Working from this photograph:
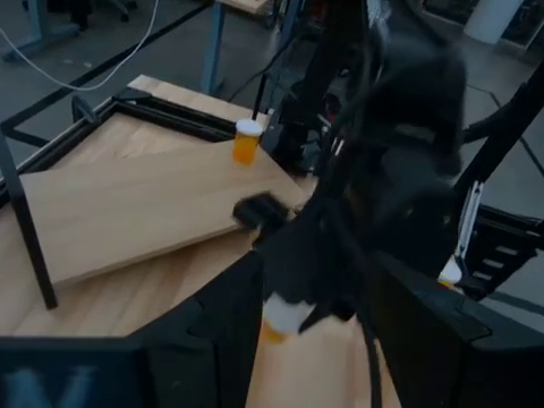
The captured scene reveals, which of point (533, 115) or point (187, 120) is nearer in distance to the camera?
point (533, 115)

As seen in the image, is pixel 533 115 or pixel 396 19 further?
pixel 533 115

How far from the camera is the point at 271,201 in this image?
358 millimetres

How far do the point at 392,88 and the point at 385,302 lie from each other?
18.1 cm

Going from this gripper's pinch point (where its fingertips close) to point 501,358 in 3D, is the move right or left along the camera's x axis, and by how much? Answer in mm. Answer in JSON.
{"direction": "right", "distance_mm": 18}

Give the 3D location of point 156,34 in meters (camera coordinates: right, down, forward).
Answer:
(-0.996, -1.473, 3.232)

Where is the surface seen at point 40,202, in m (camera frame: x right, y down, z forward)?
(-0.303, -0.002, 0.490)

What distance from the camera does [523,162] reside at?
3.203 metres

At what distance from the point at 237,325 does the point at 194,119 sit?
2.526 feet

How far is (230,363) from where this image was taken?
0.066 m

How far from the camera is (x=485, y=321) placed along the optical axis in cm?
6.3

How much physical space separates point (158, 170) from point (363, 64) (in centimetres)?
42.7

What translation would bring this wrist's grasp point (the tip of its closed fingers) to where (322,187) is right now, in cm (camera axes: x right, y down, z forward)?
(2.4, -3.3, 17.1)

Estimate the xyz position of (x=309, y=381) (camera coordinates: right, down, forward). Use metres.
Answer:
(0.047, 0.217, 0.442)

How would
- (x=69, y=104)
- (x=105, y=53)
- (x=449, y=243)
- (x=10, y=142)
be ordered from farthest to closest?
(x=105, y=53) > (x=69, y=104) > (x=10, y=142) > (x=449, y=243)

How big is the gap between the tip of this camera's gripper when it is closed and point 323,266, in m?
0.160

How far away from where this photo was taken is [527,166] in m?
3.162

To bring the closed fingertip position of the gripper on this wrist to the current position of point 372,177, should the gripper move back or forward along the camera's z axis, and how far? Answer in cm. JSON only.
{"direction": "forward", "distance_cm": 12.1}

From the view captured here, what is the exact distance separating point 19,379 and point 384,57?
24.6cm

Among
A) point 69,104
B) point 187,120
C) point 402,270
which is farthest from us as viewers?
point 69,104

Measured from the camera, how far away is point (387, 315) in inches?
3.55

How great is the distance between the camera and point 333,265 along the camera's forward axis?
0.266 meters

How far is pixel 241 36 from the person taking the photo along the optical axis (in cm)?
362.3

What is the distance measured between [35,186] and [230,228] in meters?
0.269

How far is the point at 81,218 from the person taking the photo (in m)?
0.485

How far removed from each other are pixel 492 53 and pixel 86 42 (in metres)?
5.081

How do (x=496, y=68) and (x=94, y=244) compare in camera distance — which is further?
(x=496, y=68)
